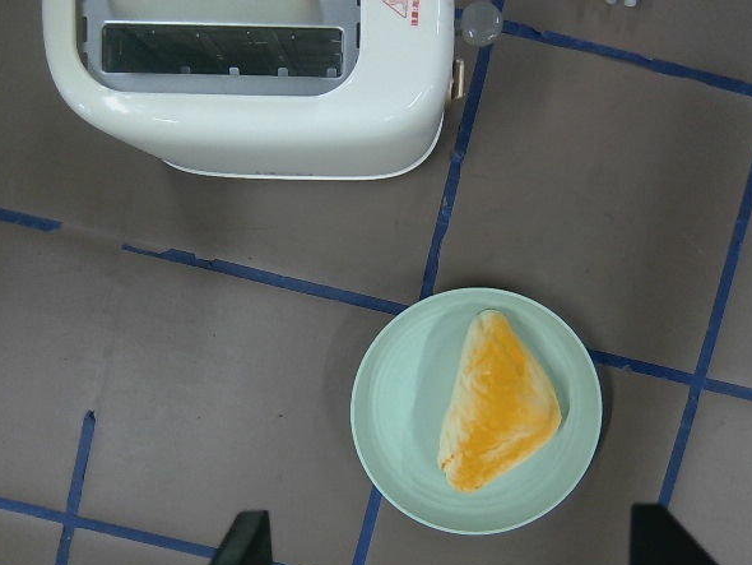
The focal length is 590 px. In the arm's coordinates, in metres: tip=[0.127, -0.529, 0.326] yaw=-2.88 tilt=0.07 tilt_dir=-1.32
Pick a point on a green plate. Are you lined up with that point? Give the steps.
Green plate: pixel (400, 435)
Where the gripper would land: (419, 369)
Gap right in the image ≈ -0.016 m
Gap up in the image ≈ -0.055 m
Image right, in the arm's axes = (cos(yaw), sin(yaw)) = (cos(-2.88), sin(-2.88)) = (-0.966, -0.259)
Image up, in the arm's axes = (-sin(yaw), cos(yaw)) = (0.259, -0.966)
Move = gap right × image right + gap up × image up = -0.016 × (-0.966, -0.259) + (-0.055) × (0.259, -0.966) = (0.001, 0.057) m
New position = tip + move = (0.127, -0.529) + (0.001, 0.057) = (0.128, -0.472) m
Distance to move = √(0.001² + 0.057²) = 0.057 m
Lined up (within 0.02 m)? 0.057 ≥ 0.02, so no
